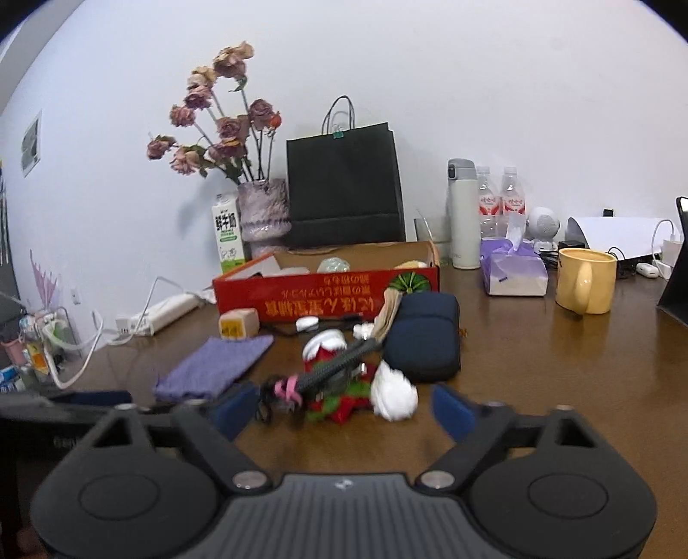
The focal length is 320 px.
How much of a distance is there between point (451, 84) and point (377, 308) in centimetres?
61.4

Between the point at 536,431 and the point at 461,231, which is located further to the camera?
the point at 461,231

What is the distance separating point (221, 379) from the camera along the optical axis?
29.7 cm

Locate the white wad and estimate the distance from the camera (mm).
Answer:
[394,394], 232 mm

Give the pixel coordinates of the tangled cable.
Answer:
(331,374)

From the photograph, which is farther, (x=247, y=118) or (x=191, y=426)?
(x=247, y=118)

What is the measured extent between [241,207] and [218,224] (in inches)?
3.66

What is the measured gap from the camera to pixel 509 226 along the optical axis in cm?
50.8

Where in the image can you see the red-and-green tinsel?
(340, 404)

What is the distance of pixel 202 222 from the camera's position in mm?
907

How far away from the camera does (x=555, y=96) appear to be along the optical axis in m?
0.53

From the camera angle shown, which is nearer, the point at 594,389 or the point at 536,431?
the point at 536,431

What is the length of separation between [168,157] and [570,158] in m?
1.19

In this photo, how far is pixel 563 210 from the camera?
25.10 inches

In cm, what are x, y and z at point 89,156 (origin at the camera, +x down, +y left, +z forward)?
(-66.5, 110.1, 92.5)

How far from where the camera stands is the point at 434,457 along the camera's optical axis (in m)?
0.19

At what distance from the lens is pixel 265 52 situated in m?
0.66

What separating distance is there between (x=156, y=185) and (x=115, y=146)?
0.32 meters

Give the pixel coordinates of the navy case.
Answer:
(424, 342)

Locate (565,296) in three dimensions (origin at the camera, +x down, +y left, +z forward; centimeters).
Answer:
(-2.0, -31.0, 37.2)

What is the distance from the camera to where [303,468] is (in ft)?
0.63

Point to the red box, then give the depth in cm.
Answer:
(327,297), 42.2 cm
